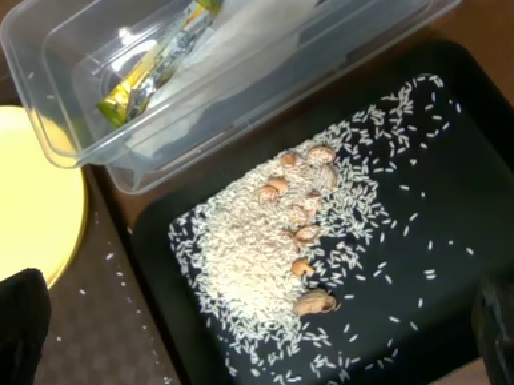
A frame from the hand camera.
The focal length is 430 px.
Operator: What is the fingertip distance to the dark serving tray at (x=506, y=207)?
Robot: About 26.7 cm.
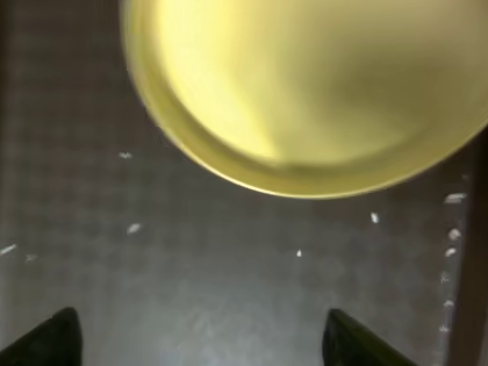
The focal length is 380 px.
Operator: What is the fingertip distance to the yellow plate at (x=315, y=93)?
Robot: About 14.3 cm.
